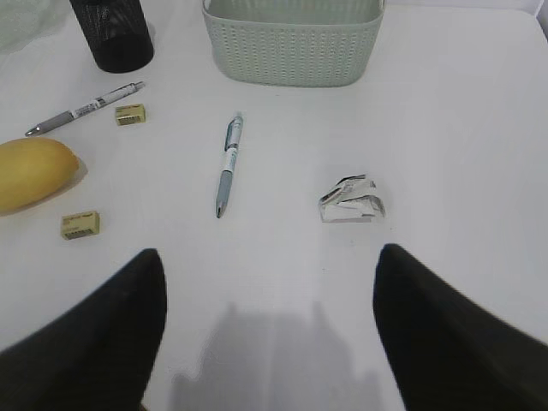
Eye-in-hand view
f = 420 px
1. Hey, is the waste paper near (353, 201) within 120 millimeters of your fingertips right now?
no
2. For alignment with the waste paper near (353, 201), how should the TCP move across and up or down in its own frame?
right by 83 millimeters, down by 104 millimeters
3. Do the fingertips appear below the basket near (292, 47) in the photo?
yes
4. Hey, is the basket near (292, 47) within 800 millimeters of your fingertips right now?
yes
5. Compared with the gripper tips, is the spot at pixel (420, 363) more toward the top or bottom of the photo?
bottom
